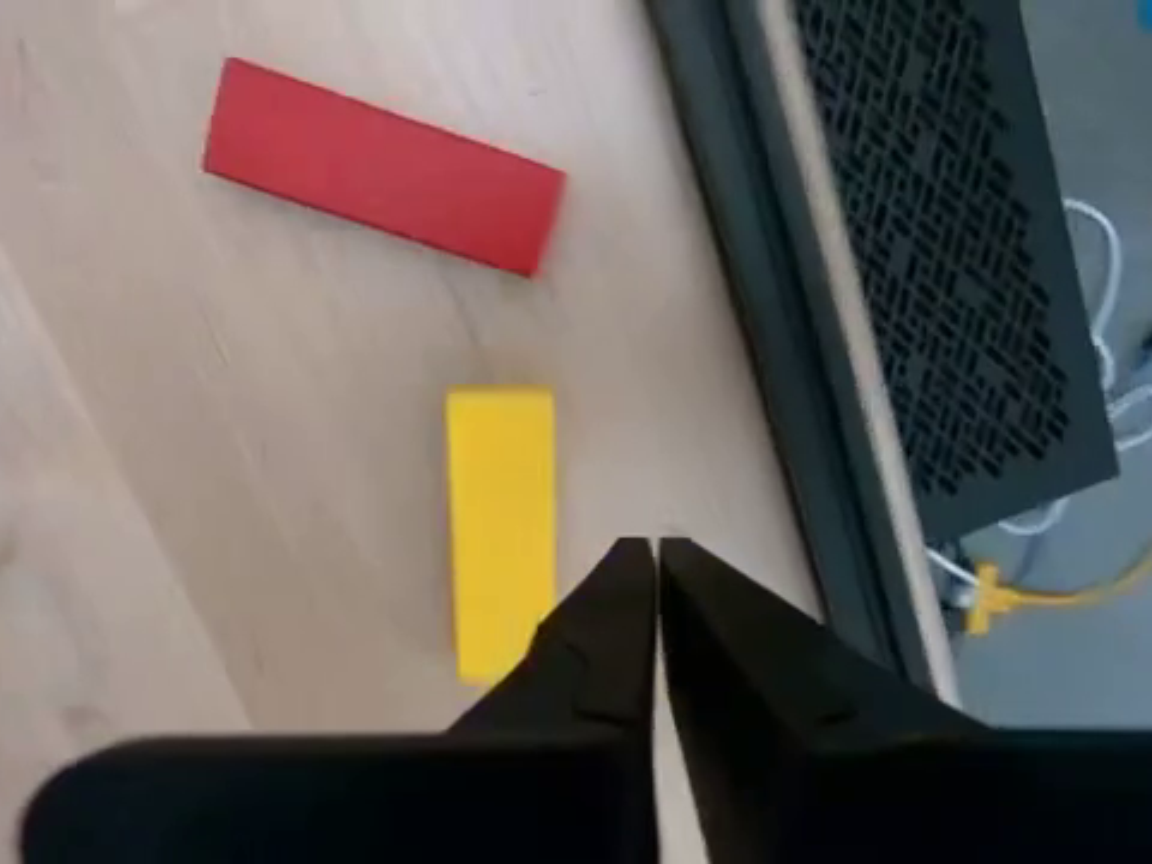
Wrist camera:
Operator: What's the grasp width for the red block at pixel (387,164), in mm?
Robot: Approximately 25 millimetres.
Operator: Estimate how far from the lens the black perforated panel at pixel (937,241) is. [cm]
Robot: Around 47.4 centimetres.
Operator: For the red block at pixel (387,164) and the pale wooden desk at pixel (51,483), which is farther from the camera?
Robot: The more distant is the pale wooden desk.
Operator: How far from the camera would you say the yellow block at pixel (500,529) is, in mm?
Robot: Its depth is about 192 millimetres.
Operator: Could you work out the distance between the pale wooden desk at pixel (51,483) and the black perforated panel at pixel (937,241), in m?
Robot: approx 0.469 metres
